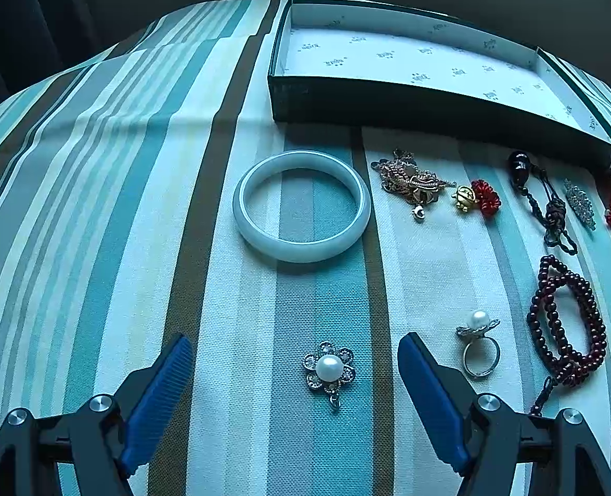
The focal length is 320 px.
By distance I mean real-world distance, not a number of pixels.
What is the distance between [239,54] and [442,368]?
30.1cm

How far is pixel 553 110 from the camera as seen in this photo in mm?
245

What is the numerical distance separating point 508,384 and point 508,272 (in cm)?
6.0

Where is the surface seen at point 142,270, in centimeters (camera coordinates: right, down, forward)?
(-8.0, 1.1, 14.3)

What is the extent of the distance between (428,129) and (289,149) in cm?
9.7

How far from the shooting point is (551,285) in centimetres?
12.8

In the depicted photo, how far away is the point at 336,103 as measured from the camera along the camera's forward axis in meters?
0.185

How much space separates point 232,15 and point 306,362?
0.485 metres

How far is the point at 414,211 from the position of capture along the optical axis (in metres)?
0.162

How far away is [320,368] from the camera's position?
4.54 inches

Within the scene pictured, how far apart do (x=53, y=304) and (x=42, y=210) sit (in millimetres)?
80

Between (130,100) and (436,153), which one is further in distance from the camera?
(130,100)

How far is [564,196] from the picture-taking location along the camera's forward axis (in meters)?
0.180

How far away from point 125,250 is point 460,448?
6.56 inches

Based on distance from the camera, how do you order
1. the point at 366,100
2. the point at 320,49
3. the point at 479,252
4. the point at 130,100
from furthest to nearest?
the point at 320,49, the point at 130,100, the point at 366,100, the point at 479,252

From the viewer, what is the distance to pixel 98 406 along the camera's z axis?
0.064 metres

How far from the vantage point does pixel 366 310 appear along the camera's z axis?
0.445 ft

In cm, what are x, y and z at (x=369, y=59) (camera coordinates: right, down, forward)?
(6.1, -17.5, 25.6)

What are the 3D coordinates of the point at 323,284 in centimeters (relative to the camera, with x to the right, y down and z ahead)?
(0.8, 1.6, 14.2)

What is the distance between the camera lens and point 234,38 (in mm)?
285

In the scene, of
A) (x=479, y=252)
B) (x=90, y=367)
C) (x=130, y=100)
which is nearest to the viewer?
(x=90, y=367)

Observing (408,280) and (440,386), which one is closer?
(440,386)

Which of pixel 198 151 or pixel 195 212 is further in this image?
pixel 198 151
